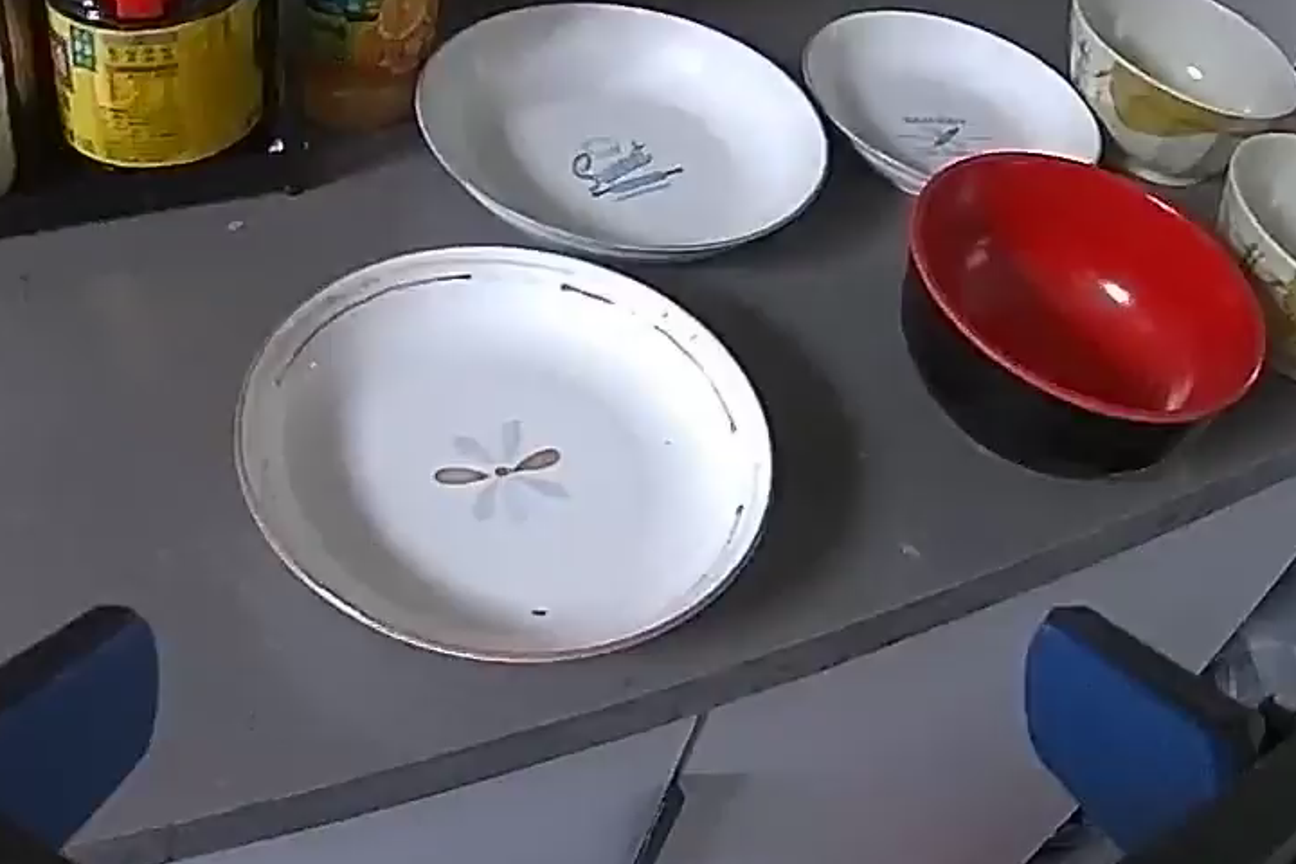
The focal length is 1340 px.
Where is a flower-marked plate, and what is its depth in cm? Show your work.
Location: (495, 450)
Edges: (239, 419), (769, 490)
Apparent size = √((769 - 239)² + (490 - 419)²) = 535 px
Real size ≈ 20.3 cm
Depth = focal length × real size / apparent size = 1340 × 20.3 / 535 = 50.8 cm
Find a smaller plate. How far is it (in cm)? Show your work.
Location: (625, 134)
Edges: (418, 88), (821, 174)
Apparent size = √((821 - 418)² + (174 - 88)²) = 412 px
Real size ≈ 20.6 cm
Depth = focal length × real size / apparent size = 1340 × 20.6 / 412 = 67.0 cm
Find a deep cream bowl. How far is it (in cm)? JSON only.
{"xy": [1196, 44], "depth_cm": 79.6}
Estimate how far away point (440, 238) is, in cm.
62.6
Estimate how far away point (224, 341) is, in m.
0.556
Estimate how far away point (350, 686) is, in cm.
44.7
